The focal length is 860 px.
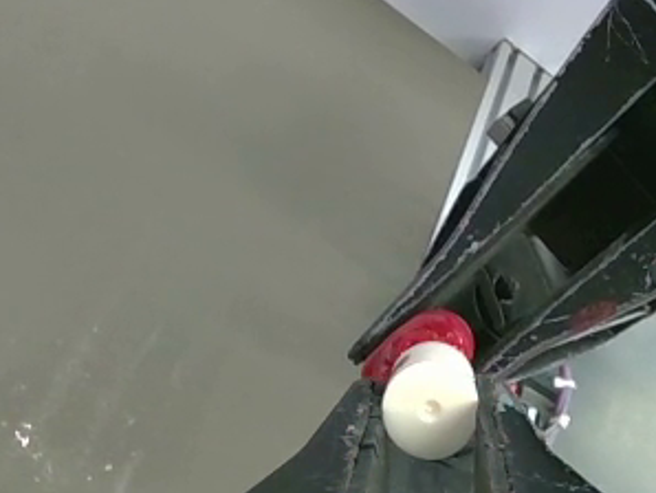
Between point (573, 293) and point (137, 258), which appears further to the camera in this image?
point (137, 258)

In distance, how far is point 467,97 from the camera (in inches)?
29.81

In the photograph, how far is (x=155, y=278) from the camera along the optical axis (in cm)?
54.8

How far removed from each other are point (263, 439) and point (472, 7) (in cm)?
44.5

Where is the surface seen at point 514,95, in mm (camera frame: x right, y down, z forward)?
(171, -138, 781)

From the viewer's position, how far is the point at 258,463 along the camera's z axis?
0.53 metres

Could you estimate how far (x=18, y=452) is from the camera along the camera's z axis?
0.47 metres

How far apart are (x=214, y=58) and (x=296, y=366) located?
0.771 feet

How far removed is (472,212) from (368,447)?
0.12m

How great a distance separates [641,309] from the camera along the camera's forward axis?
0.21 metres

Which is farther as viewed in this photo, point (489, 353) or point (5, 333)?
point (5, 333)

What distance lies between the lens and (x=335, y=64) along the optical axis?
0.70 metres

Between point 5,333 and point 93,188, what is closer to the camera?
point 5,333

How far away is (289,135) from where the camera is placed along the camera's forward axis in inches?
25.38

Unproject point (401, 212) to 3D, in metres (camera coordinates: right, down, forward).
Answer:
(0.058, -0.026, 0.664)

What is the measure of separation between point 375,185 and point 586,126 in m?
0.46

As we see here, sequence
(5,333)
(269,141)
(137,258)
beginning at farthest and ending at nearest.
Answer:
1. (269,141)
2. (137,258)
3. (5,333)

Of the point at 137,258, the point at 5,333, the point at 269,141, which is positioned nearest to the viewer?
the point at 5,333

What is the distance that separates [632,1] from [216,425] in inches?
15.75

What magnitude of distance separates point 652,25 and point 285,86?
492 mm

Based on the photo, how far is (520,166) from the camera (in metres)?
0.21

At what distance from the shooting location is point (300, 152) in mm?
642

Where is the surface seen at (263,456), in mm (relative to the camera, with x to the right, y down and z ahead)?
(-39, 129, 529)
